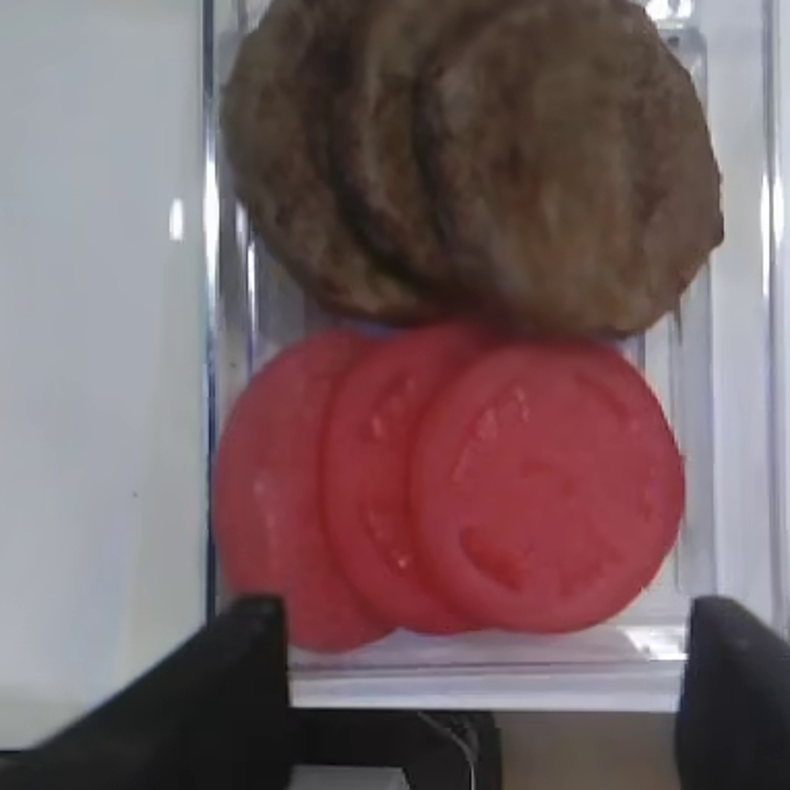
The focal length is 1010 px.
Input: What's the distance from the claw tips to the patty-and-tomato box located at (733, 311)? In cm, please.
Output: 20.0
